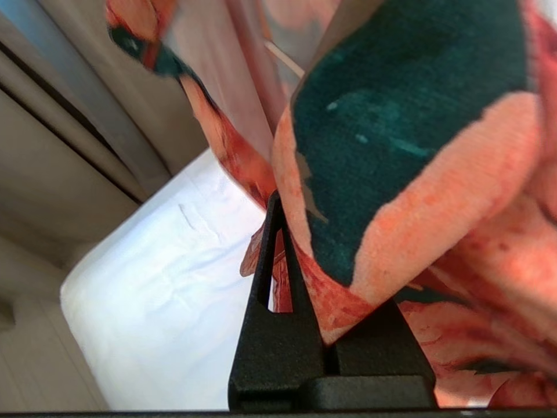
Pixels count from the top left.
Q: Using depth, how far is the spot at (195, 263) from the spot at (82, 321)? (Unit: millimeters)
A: Roughly 275 mm
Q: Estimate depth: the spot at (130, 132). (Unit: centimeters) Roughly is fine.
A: Roughly 140 cm
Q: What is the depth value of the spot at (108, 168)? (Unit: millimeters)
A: Roughly 1477 mm
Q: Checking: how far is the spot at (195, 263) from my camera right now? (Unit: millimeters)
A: Roughly 762 mm
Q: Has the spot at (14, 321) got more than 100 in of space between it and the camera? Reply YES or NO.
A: NO
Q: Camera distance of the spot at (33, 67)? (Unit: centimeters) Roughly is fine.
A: Roughly 111 cm
